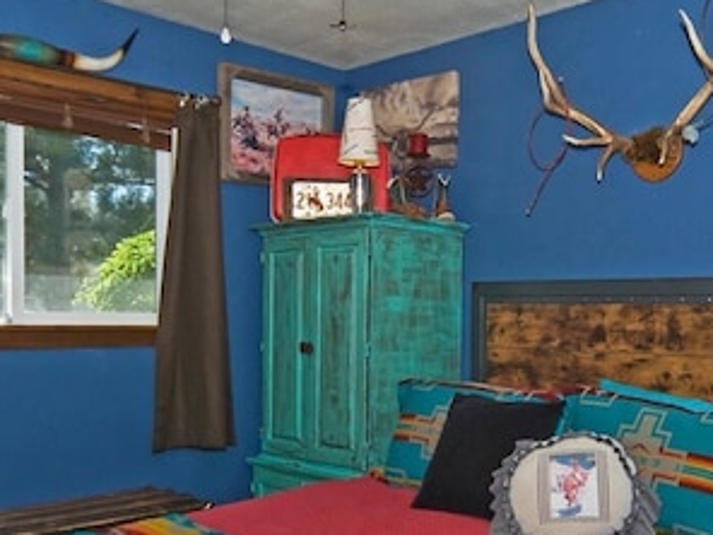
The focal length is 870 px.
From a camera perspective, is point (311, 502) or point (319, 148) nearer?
point (311, 502)

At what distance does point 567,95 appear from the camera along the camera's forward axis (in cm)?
343

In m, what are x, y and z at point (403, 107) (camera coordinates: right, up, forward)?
(0.24, 0.76, 4.20)

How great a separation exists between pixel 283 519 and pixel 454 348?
4.76ft

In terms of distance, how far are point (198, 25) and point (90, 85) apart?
0.57 metres

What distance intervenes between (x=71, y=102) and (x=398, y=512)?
7.02 ft

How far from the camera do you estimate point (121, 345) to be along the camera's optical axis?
3.79 meters

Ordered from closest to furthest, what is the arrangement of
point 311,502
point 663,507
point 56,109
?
point 663,507
point 311,502
point 56,109

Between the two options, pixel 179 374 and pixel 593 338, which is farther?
pixel 179 374

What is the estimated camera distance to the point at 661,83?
3120 mm

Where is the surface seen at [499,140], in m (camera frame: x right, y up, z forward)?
(0.62, 0.54, 3.74)

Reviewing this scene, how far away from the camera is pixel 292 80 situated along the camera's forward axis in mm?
4322

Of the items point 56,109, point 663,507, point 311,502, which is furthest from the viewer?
point 56,109

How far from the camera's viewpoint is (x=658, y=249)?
3.09 m

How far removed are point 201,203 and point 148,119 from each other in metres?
0.40

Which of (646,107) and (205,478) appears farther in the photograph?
(205,478)

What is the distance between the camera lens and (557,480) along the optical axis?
7.37 ft

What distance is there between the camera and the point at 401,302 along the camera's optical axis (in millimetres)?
3612

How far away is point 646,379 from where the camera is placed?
2996 millimetres

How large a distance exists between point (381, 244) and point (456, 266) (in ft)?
1.48

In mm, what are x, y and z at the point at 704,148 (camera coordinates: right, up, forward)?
(1232, 425, 2968)

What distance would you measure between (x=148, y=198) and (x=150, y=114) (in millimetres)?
359

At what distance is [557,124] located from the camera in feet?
11.4
